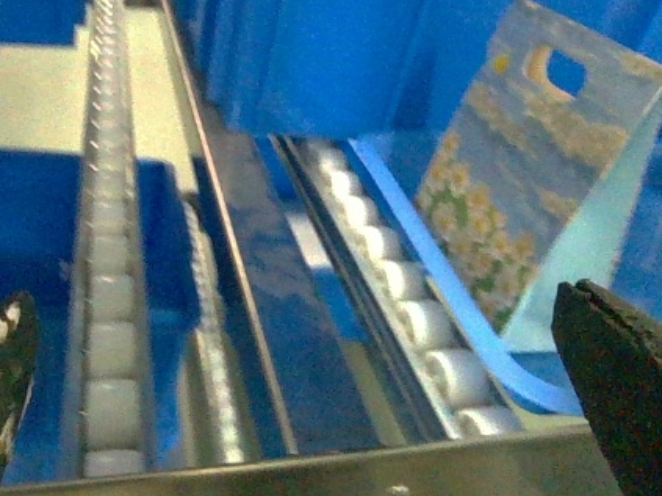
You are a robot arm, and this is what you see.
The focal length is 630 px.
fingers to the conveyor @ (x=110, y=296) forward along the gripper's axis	175 mm
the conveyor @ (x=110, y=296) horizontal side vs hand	left
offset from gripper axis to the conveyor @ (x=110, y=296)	left 79 mm, down 156 mm
